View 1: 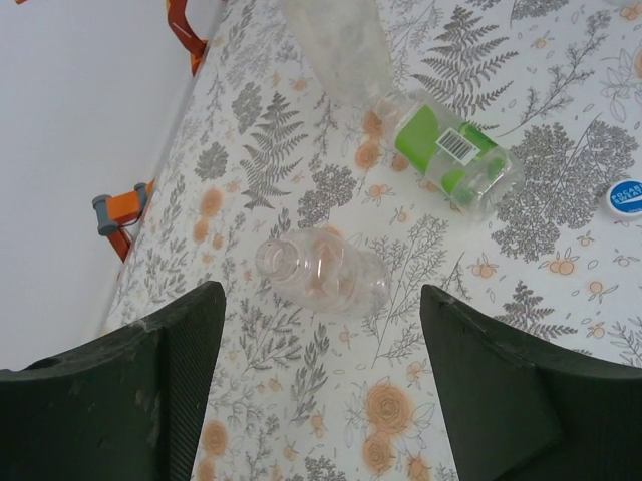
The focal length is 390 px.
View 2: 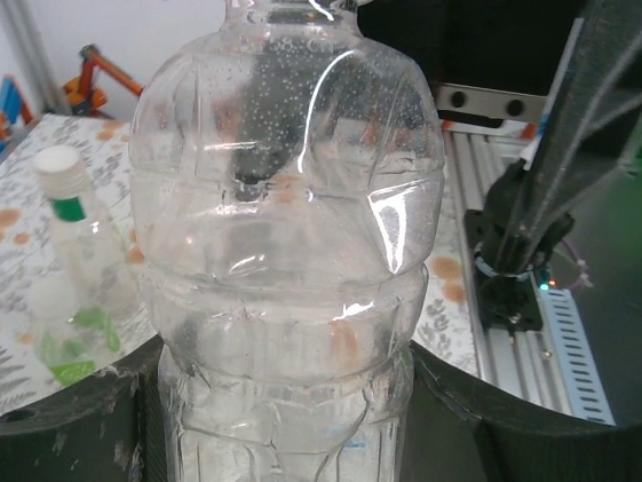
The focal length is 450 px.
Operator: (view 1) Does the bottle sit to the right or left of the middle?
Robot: right
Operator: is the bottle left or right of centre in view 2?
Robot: left
